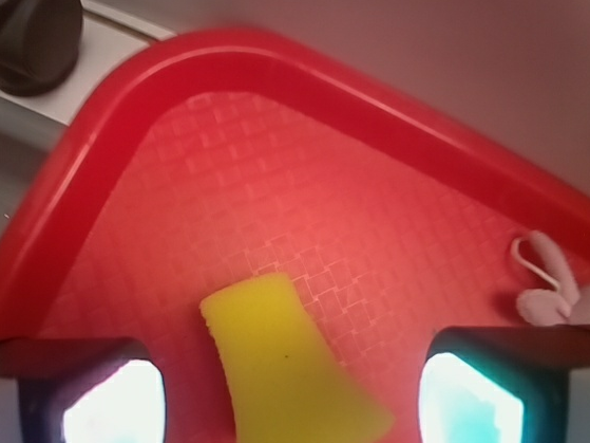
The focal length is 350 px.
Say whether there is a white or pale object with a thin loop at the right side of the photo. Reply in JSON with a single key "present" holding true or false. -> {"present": true}
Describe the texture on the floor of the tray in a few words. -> Raised basket-weave pattern
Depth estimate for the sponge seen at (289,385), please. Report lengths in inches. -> 3.4 in
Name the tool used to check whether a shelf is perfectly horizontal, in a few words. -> A spirit level
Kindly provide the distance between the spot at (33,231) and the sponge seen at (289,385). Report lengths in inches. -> 3.3 in
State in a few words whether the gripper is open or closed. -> It is open
